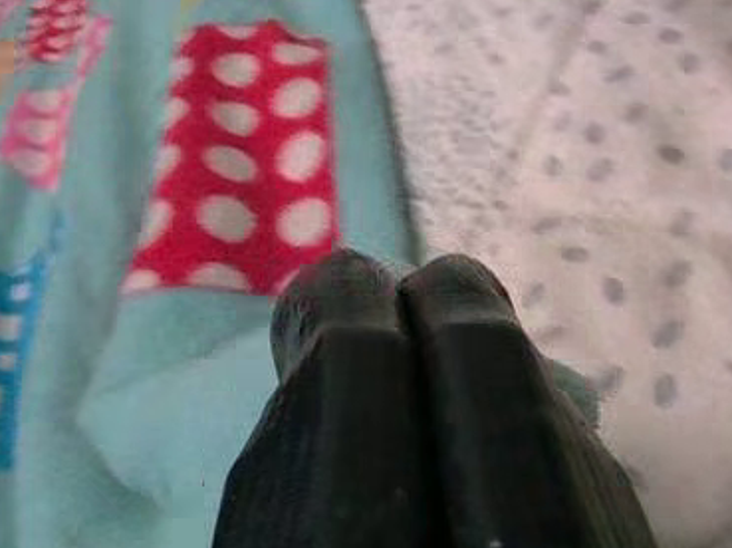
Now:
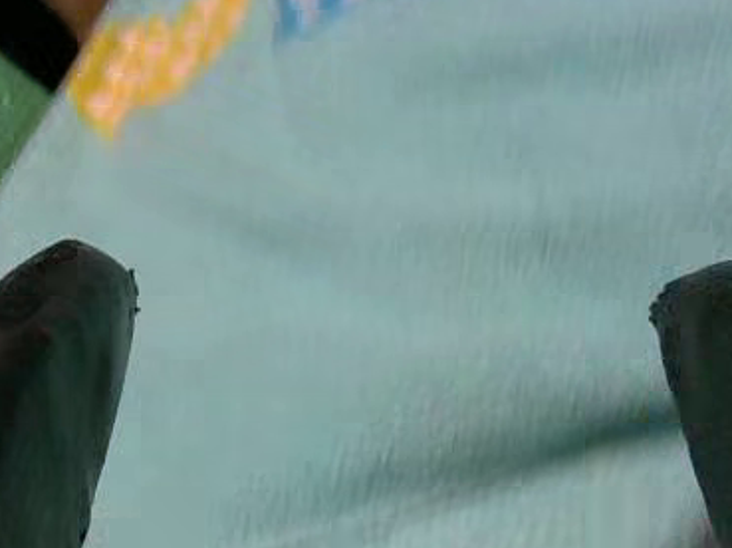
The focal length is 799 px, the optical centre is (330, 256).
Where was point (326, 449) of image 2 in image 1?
out of view
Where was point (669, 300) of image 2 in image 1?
on the gripper
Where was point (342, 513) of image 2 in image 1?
out of view
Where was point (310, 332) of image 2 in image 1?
out of view
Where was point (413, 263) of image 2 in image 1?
out of view
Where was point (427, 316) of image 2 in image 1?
out of view
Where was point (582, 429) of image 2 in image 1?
out of view
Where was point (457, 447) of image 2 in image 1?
out of view
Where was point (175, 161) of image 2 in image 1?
out of view
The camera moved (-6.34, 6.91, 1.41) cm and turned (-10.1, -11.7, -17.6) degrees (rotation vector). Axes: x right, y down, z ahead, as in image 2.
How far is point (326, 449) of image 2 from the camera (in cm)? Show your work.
Match in image 1: out of view, so can't triangulate
Estimated depth ~ 19.0 cm
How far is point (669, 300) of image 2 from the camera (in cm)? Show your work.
Match in image 1: it moves with the camera, so can't triangulate
Estimated depth ~ 10.0 cm
